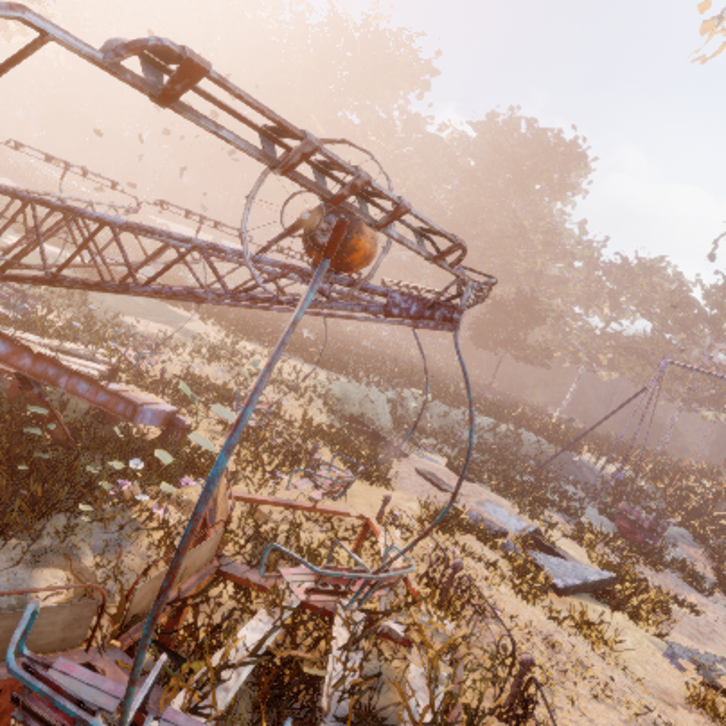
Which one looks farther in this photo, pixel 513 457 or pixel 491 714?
pixel 513 457

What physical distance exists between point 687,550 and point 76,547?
22316 mm

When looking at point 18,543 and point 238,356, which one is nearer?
point 18,543

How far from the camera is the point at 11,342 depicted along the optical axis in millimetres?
6339

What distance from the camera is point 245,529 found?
8.43m

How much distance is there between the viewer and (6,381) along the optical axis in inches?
387

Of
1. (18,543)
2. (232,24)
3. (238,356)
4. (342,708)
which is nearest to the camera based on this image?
(342,708)

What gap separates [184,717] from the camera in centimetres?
301

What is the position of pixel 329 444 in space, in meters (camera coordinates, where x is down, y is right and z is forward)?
(2.04, -0.89, 15.03)

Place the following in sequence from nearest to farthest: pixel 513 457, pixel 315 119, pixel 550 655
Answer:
pixel 550 655
pixel 513 457
pixel 315 119

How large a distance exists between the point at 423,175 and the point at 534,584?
73241 millimetres

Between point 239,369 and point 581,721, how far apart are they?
12.8m

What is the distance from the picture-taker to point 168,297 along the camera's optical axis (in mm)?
5531

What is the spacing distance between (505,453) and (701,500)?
1041cm

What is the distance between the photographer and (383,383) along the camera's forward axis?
24.1 metres

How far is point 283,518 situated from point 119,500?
2488 mm

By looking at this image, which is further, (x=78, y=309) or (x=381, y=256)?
(x=78, y=309)

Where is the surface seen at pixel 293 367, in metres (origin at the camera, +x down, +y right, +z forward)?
(0.08, -2.33, 19.07)

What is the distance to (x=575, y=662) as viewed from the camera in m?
8.51

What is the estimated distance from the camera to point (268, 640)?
16.1 ft

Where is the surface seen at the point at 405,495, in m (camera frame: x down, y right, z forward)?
(2.91, 0.92, 13.24)

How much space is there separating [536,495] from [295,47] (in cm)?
5969

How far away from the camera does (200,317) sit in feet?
77.6
